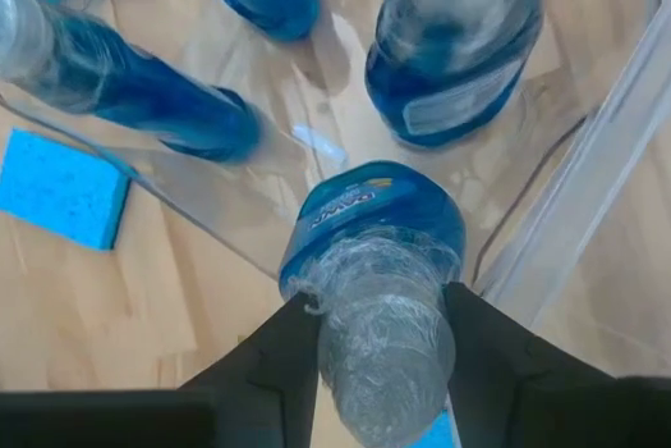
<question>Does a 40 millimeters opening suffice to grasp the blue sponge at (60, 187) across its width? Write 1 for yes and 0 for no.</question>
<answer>0</answer>
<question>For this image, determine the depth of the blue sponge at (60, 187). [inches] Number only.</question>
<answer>11.8</answer>
